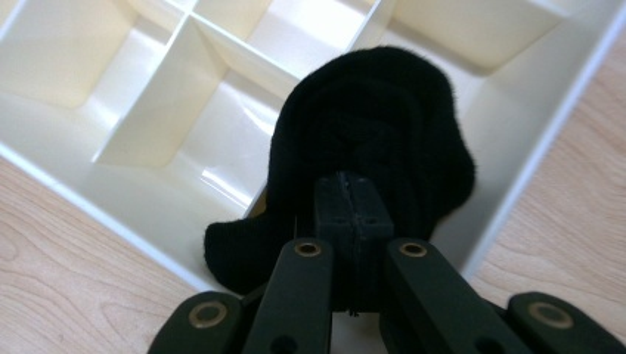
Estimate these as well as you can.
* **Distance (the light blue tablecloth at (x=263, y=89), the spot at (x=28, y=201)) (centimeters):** not in the image
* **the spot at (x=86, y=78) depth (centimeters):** 15.6
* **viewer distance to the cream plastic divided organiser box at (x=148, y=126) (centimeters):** 12.6
